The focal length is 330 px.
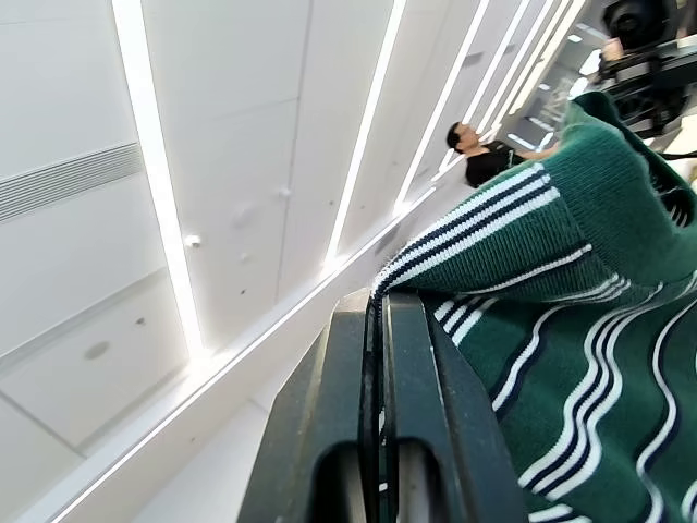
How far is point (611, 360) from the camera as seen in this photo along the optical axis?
10.9cm

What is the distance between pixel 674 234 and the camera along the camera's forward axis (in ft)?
0.300

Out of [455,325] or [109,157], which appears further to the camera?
[109,157]

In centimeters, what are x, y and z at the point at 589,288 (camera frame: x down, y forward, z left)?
(0.2, 9.1, -6.2)

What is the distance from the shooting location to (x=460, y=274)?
8.6 cm

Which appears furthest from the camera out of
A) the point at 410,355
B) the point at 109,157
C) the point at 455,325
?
the point at 109,157

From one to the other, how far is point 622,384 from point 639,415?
0.037ft

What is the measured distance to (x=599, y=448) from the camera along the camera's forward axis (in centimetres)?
9.7

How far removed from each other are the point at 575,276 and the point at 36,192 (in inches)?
62.98

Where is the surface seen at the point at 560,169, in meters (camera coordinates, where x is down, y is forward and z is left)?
(-0.027, 0.081, -0.048)

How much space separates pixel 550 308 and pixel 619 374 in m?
0.036

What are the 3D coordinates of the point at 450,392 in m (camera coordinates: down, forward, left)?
(0.021, 0.061, -0.016)

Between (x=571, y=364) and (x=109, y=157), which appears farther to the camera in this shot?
(x=109, y=157)

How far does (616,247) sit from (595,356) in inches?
1.59

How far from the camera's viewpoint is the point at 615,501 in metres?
0.090

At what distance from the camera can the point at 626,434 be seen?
0.103 m

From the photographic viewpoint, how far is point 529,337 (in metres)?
0.099

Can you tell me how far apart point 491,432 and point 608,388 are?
75mm

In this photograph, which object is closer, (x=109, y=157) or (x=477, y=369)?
(x=477, y=369)

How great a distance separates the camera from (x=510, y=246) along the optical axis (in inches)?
3.28

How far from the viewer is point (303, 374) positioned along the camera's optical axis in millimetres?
67

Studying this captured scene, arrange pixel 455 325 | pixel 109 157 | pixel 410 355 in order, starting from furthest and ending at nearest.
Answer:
pixel 109 157
pixel 455 325
pixel 410 355

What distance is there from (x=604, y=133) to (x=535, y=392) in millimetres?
71
